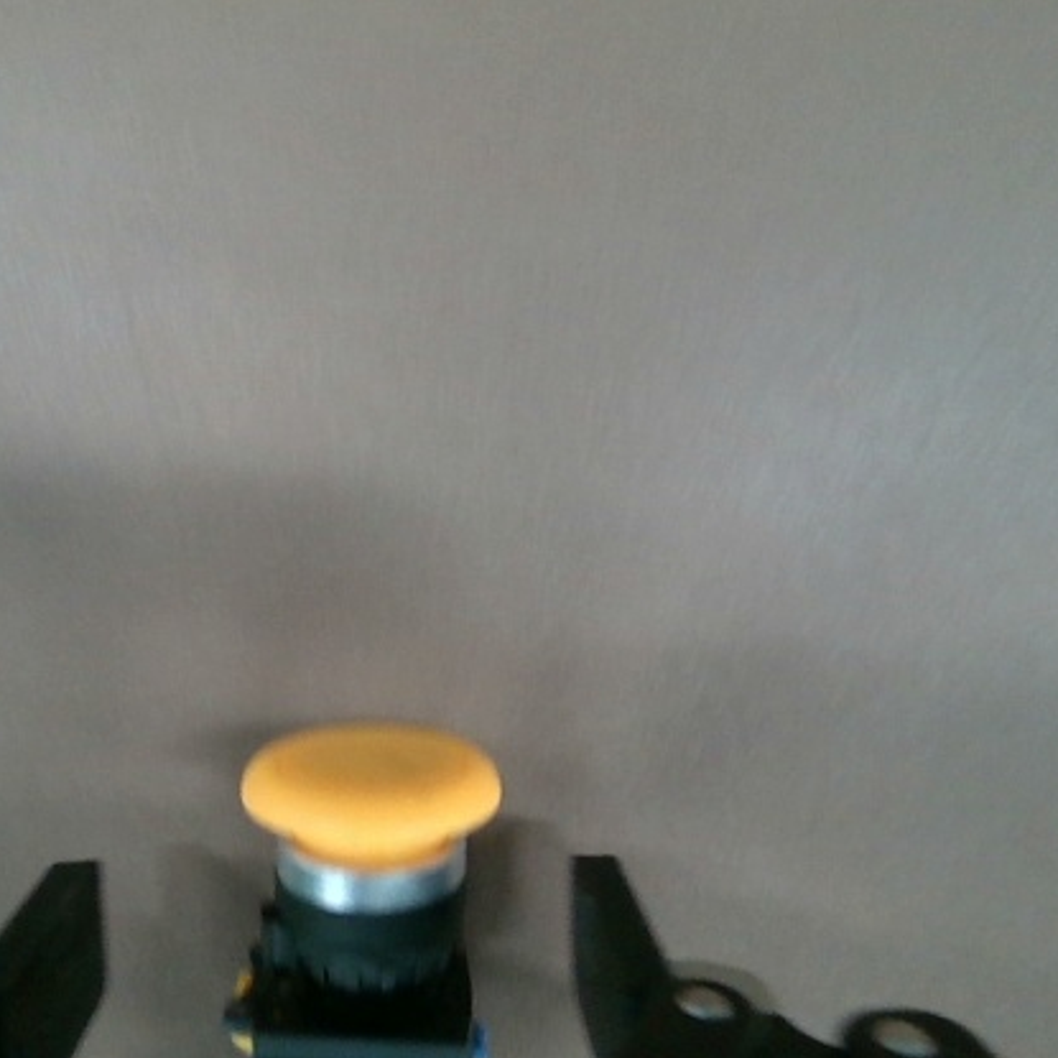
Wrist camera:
> The button: how wide (millimeters)? Number only.
39
